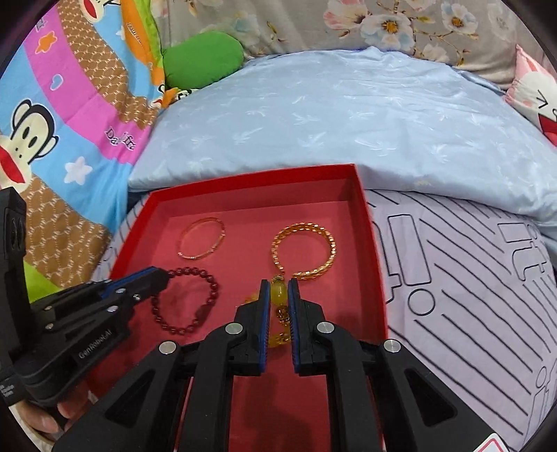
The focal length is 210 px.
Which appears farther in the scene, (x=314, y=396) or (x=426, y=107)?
(x=426, y=107)

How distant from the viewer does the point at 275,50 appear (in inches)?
26.43

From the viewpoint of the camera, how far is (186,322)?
175mm

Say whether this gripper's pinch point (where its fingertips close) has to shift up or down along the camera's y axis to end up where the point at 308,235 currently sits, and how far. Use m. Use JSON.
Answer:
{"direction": "up", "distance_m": 0.035}

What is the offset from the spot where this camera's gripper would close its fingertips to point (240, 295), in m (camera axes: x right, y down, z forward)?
(-0.036, 0.018, 0.054)

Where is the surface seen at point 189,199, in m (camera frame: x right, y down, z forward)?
(-0.106, -0.041, 0.238)

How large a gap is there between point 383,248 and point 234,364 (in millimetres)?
164

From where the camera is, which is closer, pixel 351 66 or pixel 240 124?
pixel 240 124

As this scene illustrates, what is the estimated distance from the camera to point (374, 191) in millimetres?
219

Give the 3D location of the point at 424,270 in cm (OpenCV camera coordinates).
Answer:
(12.7, 3.2, 15.7)

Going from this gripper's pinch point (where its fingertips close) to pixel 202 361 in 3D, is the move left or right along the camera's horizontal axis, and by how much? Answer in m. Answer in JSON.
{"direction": "left", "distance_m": 0.025}

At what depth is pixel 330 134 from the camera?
9.76 inches

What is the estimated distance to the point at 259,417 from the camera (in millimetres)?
115

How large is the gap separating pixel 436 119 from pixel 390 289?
29.6cm

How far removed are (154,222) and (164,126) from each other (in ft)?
1.052

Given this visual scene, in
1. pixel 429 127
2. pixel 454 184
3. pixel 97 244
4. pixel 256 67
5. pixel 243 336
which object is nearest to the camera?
pixel 243 336

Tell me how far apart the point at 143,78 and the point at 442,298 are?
0.817 meters

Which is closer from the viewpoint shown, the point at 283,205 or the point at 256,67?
the point at 283,205

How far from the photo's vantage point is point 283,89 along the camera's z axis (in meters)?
0.397

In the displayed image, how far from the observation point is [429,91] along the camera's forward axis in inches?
12.79

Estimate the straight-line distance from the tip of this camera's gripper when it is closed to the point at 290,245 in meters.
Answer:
0.078

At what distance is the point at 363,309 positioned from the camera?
0.149m

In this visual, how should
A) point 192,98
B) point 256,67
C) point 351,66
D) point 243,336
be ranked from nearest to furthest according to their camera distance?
point 243,336 < point 351,66 < point 192,98 < point 256,67

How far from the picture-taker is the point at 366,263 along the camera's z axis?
153mm

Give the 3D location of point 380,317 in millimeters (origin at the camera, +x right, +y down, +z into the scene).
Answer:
(59, 48, 109)

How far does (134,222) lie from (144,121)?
0.388 meters

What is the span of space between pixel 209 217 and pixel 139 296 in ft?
0.455
